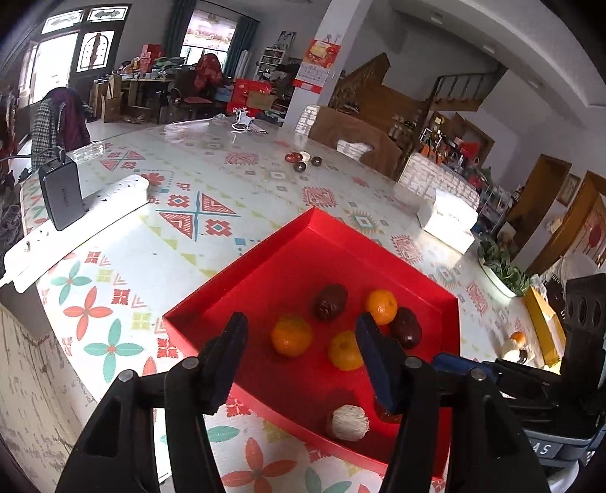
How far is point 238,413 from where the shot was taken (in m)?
0.131

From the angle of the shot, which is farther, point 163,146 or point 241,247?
point 163,146

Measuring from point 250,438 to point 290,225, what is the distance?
210 millimetres

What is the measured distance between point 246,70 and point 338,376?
7494 millimetres

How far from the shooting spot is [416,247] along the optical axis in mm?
406

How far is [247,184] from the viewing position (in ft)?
1.208

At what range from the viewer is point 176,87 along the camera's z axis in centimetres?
227.1

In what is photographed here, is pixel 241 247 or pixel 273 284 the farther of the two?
pixel 241 247

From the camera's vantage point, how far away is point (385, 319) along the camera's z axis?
0.699ft

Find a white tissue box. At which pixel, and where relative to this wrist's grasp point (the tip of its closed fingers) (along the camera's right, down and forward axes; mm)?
(449,222), offset (334, -112, 321)

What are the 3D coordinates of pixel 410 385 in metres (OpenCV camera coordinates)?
(0.037, 0.044, 0.065)

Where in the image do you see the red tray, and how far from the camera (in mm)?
(265, 265), 242 mm

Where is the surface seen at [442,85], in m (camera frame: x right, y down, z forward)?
(2.823, -3.425, 3.114)

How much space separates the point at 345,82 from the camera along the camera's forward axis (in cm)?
277.8

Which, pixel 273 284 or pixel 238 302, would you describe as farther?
pixel 273 284

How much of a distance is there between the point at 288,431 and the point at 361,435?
0.051m

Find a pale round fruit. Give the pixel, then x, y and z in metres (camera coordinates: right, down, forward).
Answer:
(349,421), at (0.032, 0.115, 0.129)

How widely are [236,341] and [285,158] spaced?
0.485 metres

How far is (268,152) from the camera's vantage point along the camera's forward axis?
524 millimetres

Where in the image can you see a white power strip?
(75,223)

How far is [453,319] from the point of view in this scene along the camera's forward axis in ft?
0.780

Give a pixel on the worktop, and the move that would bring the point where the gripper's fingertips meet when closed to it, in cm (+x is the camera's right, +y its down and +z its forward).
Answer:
(212,197), offset (-12.9, -11.8, 17.9)
